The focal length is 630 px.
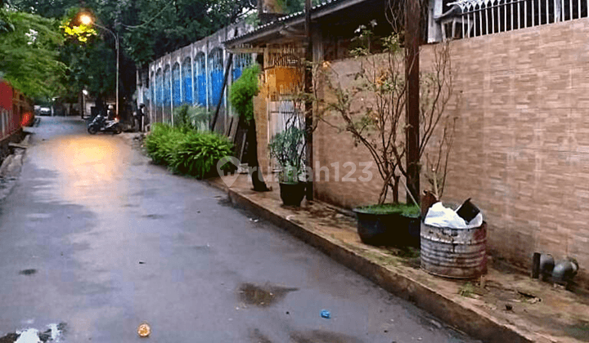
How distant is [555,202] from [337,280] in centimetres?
224

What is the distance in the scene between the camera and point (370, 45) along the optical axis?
30.0ft

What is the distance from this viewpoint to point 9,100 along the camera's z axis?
85.0 feet

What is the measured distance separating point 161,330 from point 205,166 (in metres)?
10.7

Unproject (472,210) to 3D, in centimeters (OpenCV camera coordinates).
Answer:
(164, 36, 580)

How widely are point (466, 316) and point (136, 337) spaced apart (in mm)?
2566

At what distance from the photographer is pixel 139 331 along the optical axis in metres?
4.94

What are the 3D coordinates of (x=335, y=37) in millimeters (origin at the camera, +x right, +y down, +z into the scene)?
(682, -2222, 10367)

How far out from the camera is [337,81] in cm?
946

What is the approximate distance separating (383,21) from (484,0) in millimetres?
2985

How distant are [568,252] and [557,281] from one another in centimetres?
31

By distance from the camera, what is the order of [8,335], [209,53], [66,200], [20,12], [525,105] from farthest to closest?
[209,53]
[20,12]
[66,200]
[525,105]
[8,335]

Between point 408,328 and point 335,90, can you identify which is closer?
point 408,328

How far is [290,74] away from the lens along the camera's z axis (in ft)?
40.2

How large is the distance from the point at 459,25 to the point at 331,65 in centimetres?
270

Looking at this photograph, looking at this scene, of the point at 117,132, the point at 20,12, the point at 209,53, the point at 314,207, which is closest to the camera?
the point at 314,207

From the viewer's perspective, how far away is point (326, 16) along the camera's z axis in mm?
9500

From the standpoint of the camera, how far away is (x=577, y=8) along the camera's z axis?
6.04 metres

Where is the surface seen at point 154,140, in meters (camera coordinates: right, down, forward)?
(-4.46, -1.00, 19.98)

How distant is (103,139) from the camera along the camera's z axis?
3147 centimetres

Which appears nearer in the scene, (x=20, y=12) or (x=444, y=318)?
(x=444, y=318)

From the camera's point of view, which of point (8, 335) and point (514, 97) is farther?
point (514, 97)

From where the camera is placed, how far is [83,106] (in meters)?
71.1
